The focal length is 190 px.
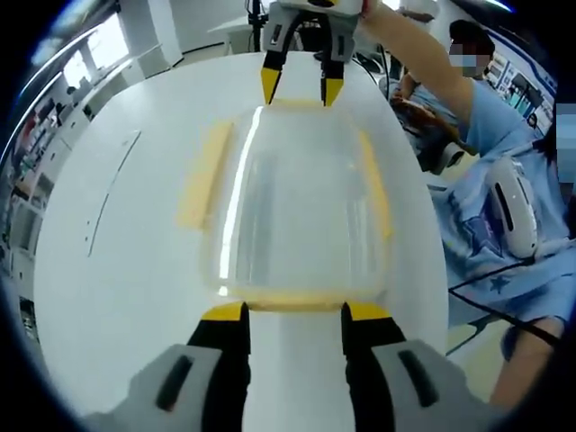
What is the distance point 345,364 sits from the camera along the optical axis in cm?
14.5

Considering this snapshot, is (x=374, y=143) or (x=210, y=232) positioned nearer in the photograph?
(x=210, y=232)

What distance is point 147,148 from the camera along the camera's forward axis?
0.276 meters

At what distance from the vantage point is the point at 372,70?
1.219m

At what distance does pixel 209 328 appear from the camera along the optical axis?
74mm

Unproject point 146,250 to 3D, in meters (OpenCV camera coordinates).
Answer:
(-0.194, 0.047, 0.192)

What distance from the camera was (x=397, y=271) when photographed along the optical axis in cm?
18.9

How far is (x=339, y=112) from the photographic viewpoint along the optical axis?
0.307 metres

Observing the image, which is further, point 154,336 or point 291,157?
point 291,157

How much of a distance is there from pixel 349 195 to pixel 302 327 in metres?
0.162

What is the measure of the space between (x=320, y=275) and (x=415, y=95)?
0.886 m

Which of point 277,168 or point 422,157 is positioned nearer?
point 277,168

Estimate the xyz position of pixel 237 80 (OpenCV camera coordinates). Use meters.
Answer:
(-0.141, -0.338, 0.375)

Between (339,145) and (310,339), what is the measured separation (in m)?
0.259

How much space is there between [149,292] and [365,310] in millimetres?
235

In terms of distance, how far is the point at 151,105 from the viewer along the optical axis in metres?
0.360

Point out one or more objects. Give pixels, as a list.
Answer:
- large round white table (109, 234)
- sunlit window (94, 54)

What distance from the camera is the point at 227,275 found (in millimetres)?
186
